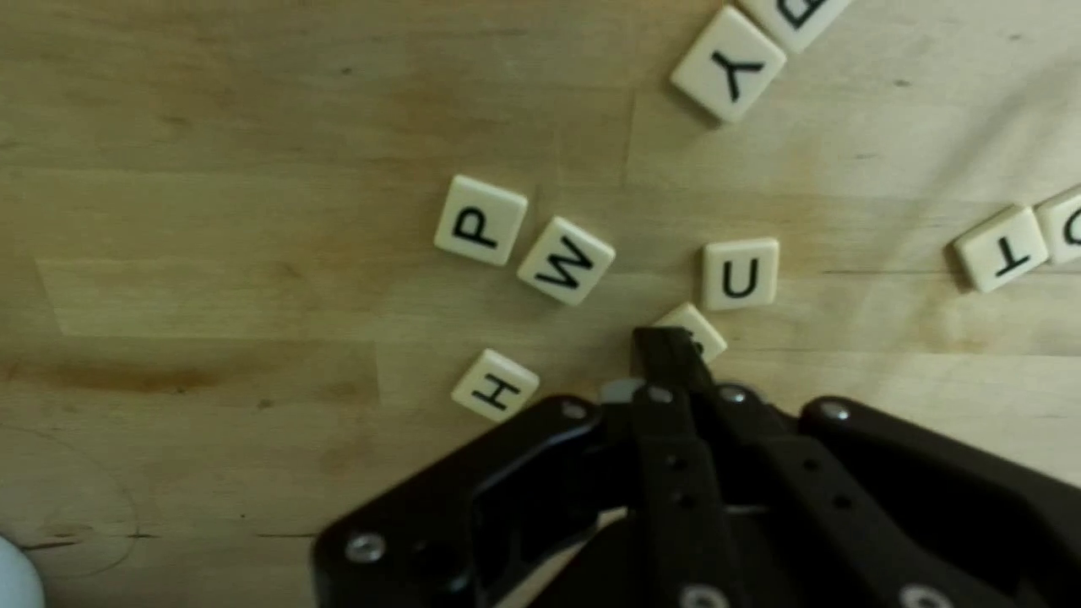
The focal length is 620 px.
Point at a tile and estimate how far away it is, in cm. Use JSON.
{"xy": [733, 60], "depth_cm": 13.4}
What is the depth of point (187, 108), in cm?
13.8
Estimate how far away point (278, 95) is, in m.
0.14
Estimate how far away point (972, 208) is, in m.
0.16
